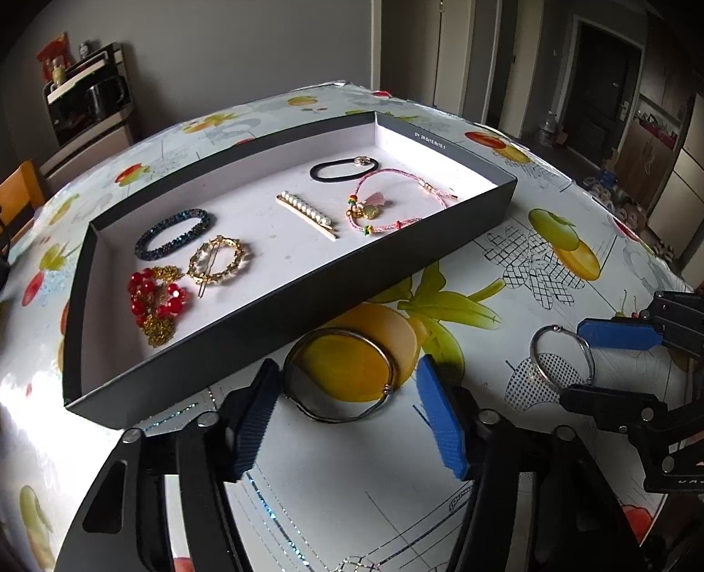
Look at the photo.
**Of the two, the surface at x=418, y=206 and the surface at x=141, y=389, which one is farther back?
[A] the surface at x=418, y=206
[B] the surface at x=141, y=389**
A

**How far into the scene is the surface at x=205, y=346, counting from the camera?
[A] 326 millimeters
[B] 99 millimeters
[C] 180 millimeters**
B

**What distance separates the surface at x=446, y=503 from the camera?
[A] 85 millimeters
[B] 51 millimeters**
A

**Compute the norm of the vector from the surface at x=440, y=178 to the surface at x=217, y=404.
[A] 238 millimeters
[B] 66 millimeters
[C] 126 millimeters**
A

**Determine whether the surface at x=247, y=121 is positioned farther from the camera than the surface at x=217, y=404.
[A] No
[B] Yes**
B

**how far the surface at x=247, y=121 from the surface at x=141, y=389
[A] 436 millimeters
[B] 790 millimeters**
A

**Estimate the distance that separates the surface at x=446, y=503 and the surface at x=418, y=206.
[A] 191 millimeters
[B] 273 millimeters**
A

